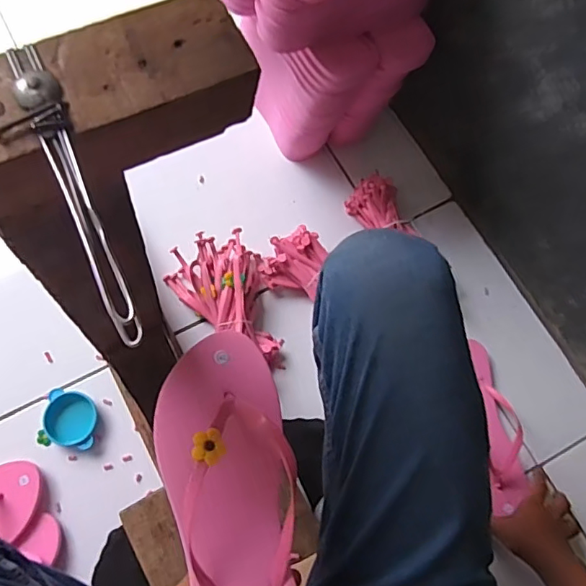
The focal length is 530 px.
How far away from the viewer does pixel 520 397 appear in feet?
2.65

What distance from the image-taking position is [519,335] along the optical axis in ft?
2.72

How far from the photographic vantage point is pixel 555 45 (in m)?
0.63

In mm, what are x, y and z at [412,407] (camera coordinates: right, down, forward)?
(89, 86, 412)

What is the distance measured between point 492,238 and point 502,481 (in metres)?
0.35

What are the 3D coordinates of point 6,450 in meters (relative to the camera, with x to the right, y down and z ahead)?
(-0.387, 0.213, 0.686)

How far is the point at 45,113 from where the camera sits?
21.5cm

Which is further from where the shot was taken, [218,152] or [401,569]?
[218,152]

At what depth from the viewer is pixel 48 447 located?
0.69 m

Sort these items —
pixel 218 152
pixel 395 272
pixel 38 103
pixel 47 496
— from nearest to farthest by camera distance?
pixel 38 103 → pixel 395 272 → pixel 47 496 → pixel 218 152

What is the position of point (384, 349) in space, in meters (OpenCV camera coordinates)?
(0.068, 0.043, 0.411)

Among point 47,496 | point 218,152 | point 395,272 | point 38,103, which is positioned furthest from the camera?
point 218,152

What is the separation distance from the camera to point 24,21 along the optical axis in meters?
0.90

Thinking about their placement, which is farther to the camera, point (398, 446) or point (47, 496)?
point (47, 496)

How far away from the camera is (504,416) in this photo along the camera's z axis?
0.77 meters

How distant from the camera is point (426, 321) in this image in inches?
15.92

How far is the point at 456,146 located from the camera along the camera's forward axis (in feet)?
2.72

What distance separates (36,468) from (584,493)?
0.74m

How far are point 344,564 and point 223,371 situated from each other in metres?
0.18

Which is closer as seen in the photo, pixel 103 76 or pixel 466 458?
pixel 103 76

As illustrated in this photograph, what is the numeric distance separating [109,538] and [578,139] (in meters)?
0.75

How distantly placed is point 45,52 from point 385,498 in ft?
1.25

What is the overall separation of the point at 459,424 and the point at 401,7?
507 millimetres
